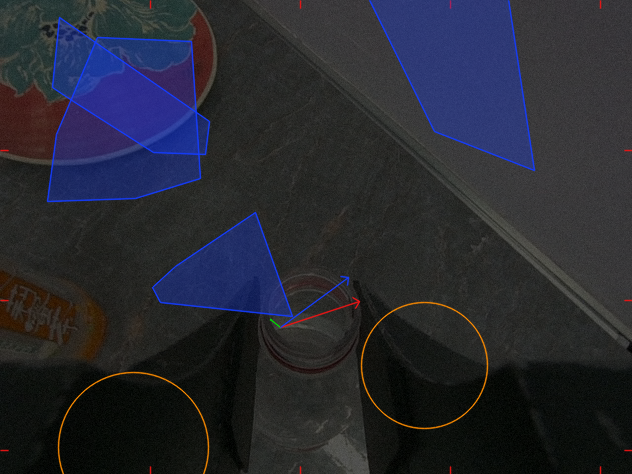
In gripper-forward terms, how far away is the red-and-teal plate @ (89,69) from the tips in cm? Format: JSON {"result_cm": 24.5}
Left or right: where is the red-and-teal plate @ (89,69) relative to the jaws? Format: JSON {"result": "left"}
